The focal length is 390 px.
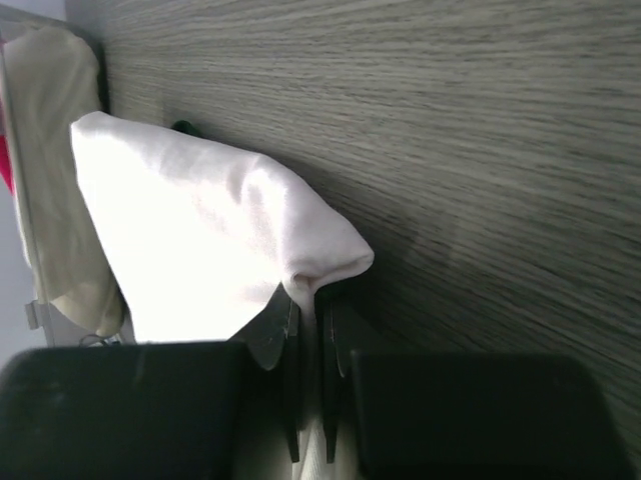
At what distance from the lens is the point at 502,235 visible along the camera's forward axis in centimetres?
9.7

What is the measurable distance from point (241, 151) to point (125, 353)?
150 mm

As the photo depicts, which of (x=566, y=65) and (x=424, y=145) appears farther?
(x=424, y=145)

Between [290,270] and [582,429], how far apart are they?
93mm

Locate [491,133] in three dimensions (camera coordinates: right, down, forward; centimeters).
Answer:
(4.1, -2.6, 9.6)

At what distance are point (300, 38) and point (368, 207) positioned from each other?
7.1 centimetres

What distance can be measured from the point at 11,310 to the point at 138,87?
623mm

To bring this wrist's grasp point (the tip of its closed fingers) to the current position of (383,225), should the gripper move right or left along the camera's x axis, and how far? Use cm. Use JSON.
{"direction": "right", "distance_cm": 2.3}

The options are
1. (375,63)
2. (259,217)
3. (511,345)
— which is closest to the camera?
(511,345)

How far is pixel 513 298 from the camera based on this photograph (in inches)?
3.84

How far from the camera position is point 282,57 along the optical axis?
0.158 metres

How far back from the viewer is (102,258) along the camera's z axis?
1.535 ft

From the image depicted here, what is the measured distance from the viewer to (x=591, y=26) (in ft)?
0.251

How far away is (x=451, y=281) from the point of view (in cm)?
11.1

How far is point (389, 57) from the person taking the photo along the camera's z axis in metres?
0.116

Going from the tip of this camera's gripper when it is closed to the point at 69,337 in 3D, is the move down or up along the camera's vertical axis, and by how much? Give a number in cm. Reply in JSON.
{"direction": "down", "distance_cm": 10.5}

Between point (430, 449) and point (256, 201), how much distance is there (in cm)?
13.3

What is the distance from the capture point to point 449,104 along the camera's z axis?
0.103 meters

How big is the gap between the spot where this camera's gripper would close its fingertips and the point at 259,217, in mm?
34

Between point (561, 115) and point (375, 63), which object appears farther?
point (375, 63)

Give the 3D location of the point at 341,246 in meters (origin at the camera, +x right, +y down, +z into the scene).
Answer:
(0.006, 0.002, 0.123)

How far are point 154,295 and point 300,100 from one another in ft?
0.492

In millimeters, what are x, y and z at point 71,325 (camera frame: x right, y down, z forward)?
(-308, 106, 478)

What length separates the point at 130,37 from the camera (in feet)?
1.043

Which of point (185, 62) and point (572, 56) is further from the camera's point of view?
point (185, 62)

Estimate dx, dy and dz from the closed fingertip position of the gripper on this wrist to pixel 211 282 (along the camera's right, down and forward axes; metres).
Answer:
(-0.050, 0.002, 0.037)

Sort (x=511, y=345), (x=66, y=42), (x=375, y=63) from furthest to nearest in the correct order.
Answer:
(x=66, y=42) > (x=375, y=63) > (x=511, y=345)
